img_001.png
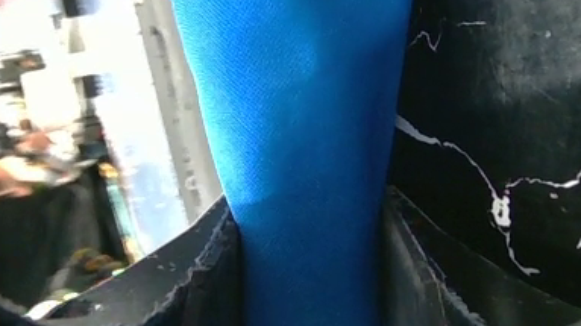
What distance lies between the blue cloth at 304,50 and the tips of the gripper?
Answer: 2.0 inches.
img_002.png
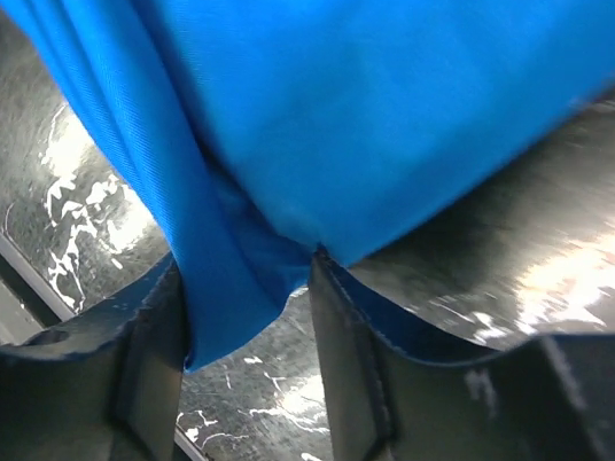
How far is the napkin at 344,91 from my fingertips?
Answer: 2.4 inches.
